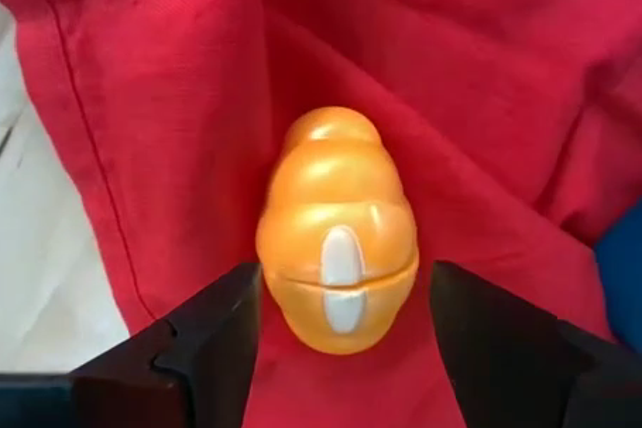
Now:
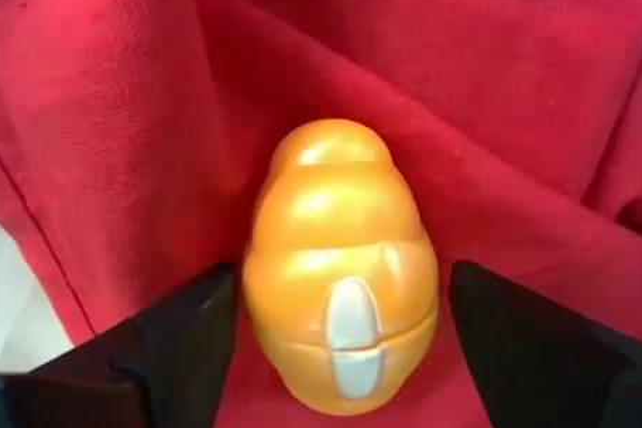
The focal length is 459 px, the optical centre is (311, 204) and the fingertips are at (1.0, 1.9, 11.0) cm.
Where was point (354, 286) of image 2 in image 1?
[343, 233]
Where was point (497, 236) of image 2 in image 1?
[469, 227]
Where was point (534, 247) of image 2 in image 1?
[495, 238]
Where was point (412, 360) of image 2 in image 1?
[390, 309]
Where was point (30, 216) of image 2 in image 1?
[101, 173]
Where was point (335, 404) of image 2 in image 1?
[326, 341]
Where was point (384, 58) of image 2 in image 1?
[391, 76]
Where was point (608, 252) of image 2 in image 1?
[553, 251]
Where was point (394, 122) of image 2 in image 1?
[395, 125]
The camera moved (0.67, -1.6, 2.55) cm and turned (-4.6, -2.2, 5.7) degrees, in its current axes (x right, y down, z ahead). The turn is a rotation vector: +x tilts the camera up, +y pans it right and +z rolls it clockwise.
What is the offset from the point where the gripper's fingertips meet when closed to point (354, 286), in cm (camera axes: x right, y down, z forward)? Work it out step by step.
Match in image 1: (343, 233)
Lens distortion: small
Without the rotation = (343, 233) rotated by (4.6, 2.2, -5.7) degrees = (362, 192)
Parallax in y = 192 - 286 = -94 px
Pixels from centre = 192 - 204 = -12 px
Depth = (focal length * move down - pixels from centre * move ahead) / parallax = (459 * (-1.6) - (-12) * 2.55) / (-94) = (-734.4 - (-30.6)) / (-94) = -703.8 / (-94) = 7.5 cm
Right of the camera = (x - centre x) * depth / focal length = (354 - 311) * 7.5 / 459 = 0.7 cm
Down from the camera = (y - centre y) * depth / focal length = (286 - 204) * 7.5 / 459 = 1.3 cm
From the fingertips = (right, down, depth) - fingertips = (0.7, 1.3, 7.5) - (1.0, 1.9, 11.0) = (-0.3, -0.6, -3.5) cm
Between the fingers? maybe
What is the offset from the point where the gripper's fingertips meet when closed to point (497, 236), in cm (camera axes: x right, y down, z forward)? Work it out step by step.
Match in image 1: (469, 227)
Lens distortion: small
Without the rotation = (469, 227) rotated by (4.6, 2.2, -5.7) degrees = (489, 173)
Parallax in y = 173 - 236 = -63 px
Pixels from centre = 173 - 204 = -31 px
Depth = (focal length * move down - pixels from centre * move ahead) / parallax = (459 * (-1.6) - (-31) * 2.55) / (-63) = (-734.4 - (-79.05)) / (-63) = -655.35 / (-63) = 10.4 cm
Right of the camera = (x - centre x) * depth / focal length = (497 - 311) * 10.4 / 459 = 4.2 cm
Down from the camera = (y - centre y) * depth / focal length = (236 - 204) * 10.4 / 459 = 0.7 cm
From the fingertips = (right, down, depth) - fingertips = (4.2, 0.7, 10.4) - (1.0, 1.9, 11.0) = (3.2, -1.2, -0.6) cm
Between the fingers? maybe
